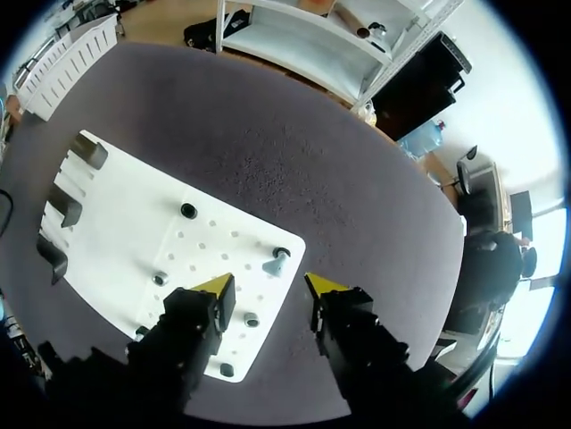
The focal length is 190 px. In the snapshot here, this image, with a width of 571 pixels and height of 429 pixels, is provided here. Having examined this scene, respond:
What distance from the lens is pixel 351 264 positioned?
6.83 inches

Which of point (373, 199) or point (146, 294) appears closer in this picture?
point (146, 294)

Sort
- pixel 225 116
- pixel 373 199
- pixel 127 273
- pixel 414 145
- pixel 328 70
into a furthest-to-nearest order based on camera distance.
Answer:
1. pixel 414 145
2. pixel 328 70
3. pixel 373 199
4. pixel 225 116
5. pixel 127 273

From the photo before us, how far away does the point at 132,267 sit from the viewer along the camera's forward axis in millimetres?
121

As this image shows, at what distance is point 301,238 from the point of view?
6.54 inches

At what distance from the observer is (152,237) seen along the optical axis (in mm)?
131

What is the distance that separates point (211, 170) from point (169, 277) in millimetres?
99

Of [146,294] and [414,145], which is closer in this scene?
[146,294]

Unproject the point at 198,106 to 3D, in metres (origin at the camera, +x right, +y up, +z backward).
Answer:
(-0.081, 0.108, -0.168)

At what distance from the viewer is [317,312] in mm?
80

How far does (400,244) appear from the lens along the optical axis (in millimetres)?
194

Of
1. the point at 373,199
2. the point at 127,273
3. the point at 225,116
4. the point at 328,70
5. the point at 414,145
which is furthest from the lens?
the point at 414,145

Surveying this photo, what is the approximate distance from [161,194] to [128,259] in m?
0.066

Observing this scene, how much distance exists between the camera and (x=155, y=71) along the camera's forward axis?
6.49 inches

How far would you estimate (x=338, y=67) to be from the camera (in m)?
1.088

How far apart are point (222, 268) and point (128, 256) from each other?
8.7 centimetres

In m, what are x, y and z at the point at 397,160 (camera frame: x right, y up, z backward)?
(0.172, 0.068, -0.219)

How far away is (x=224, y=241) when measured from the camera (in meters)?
0.145

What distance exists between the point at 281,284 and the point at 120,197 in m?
0.163

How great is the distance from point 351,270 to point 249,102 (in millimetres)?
207

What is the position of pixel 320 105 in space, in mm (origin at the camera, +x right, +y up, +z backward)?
(57, 128, -204)

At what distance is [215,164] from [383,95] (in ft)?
4.647
